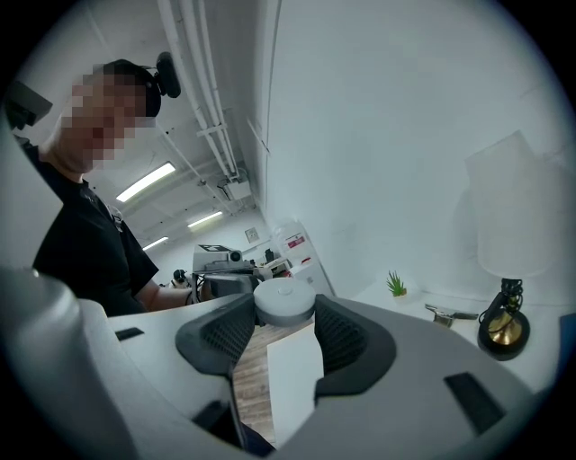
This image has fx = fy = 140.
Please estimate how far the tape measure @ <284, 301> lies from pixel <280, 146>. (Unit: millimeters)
1301 millimeters
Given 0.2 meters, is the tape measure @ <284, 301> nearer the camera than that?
yes
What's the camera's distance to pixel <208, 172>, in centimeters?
291.8 centimeters
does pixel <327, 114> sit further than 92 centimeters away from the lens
no
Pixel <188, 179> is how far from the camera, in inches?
110.9 inches
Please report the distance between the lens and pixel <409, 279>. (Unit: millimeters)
398 millimeters
